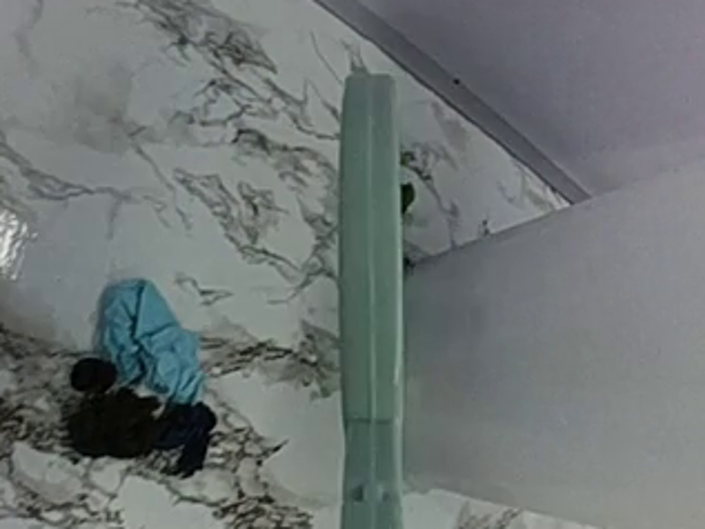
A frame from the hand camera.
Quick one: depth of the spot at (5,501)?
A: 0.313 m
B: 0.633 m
A
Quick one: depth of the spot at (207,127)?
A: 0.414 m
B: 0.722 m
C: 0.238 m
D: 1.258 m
A
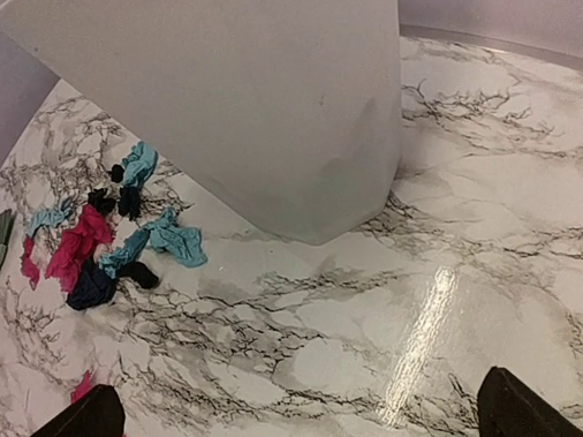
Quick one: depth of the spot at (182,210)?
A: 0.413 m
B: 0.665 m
A
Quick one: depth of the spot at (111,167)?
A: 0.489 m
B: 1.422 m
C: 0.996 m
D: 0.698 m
A
